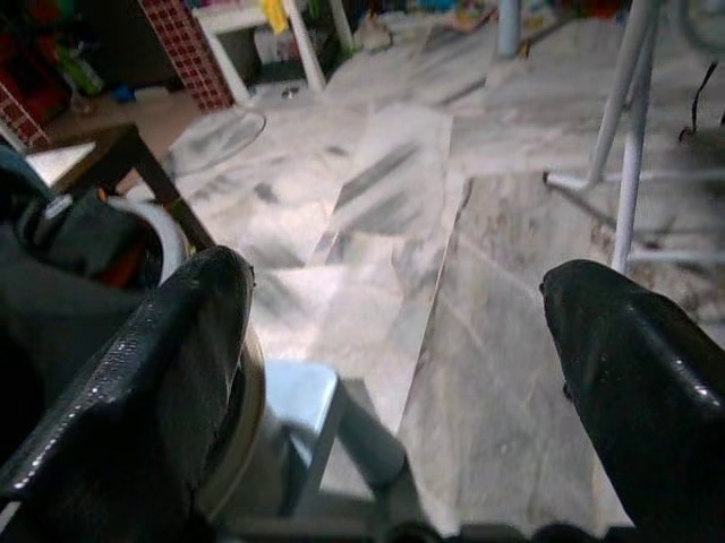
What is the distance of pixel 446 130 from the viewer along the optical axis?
1354 millimetres

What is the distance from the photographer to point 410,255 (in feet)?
3.43

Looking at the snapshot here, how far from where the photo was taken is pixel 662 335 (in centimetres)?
6.6

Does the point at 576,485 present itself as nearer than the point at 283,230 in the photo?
Yes

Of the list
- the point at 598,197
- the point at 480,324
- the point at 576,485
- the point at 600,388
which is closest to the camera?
the point at 600,388

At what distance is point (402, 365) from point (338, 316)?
0.19m

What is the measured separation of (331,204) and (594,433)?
3.923ft

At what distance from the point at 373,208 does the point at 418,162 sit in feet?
0.70

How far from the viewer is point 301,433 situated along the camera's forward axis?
20.15 inches

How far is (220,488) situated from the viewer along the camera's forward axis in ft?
1.01

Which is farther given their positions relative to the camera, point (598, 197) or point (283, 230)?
point (283, 230)

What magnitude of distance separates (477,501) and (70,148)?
103.9 centimetres

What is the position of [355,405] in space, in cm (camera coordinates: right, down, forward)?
(-1.3, 18.5, 61.3)

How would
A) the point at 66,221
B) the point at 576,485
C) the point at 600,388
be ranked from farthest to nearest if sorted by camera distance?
the point at 576,485
the point at 66,221
the point at 600,388

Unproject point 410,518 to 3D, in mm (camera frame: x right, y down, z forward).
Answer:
(69, 374, 675)

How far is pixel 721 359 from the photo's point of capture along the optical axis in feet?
0.20

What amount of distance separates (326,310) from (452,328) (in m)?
0.28

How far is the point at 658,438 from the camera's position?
2.56 inches

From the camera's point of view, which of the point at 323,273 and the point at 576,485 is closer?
the point at 576,485

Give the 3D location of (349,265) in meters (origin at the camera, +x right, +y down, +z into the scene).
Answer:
(-0.035, -0.008, 1.072)

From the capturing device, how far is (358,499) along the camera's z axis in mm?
714

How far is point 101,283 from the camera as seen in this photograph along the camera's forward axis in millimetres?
332

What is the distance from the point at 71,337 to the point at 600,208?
101.5 cm
